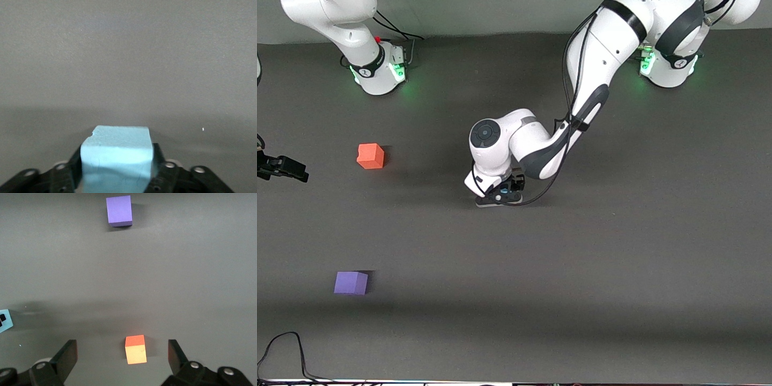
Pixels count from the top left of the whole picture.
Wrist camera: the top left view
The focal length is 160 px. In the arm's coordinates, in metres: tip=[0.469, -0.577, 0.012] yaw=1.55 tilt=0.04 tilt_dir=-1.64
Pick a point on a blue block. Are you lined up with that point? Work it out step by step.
Blue block: at (116, 160)
Going straight down, the gripper lands at: (119, 157)
Error right in the picture ≈ 0.001 m
Error up in the picture ≈ 0.015 m
Picture right, in the arm's axes = (cos(yaw), sin(yaw)) = (cos(1.55), sin(1.55)) = (0.021, 1.000)
Picture up, in the arm's axes = (-sin(yaw), cos(yaw)) = (-1.000, 0.021)
Move = error right · picture right + error up · picture up = 0.001 · (0.021, 1.000) + 0.015 · (-1.000, 0.021) = (-0.015, 0.001) m
Goal = tip + move = (0.469, -0.577) + (-0.015, 0.001) = (0.454, -0.576) m
Length of the move = √((-0.015)² + 0.001²) = 0.015 m
Lined up (within 0.02 m)? 0.015 < 0.02, so yes
